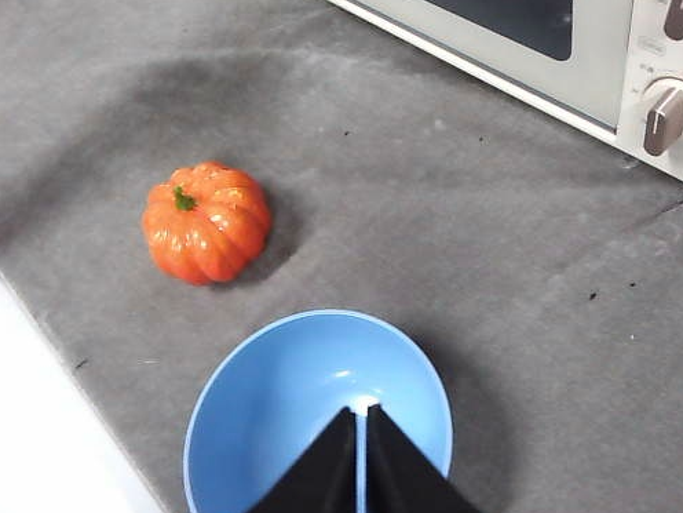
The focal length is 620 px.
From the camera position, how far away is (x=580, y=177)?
392 mm

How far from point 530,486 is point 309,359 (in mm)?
136

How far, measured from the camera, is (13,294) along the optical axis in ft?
1.557

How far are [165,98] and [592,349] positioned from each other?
1.306ft

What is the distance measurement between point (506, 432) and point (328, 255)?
16.2 cm

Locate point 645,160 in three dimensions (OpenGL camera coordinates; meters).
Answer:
(0.174, 0.055, -0.355)

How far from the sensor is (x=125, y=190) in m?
0.498

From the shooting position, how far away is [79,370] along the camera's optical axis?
0.423 meters

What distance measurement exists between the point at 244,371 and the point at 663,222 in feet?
0.842

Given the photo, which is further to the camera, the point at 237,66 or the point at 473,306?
the point at 237,66

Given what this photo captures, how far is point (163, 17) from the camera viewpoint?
0.600m

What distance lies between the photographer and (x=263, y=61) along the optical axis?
530mm

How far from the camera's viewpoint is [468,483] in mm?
321

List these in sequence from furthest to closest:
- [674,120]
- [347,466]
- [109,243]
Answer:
1. [109,243]
2. [674,120]
3. [347,466]

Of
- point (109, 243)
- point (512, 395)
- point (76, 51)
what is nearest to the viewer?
point (512, 395)

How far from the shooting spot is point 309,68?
1.676 ft

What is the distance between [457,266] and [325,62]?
0.725 feet

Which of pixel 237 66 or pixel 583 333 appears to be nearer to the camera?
pixel 583 333

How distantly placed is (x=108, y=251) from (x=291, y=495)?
1.384 feet

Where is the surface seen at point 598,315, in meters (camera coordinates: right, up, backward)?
(0.144, -0.033, -0.345)

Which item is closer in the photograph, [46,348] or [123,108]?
[46,348]

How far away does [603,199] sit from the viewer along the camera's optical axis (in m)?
0.380

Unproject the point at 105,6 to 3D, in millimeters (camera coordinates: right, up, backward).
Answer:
(-234, 248, -636)
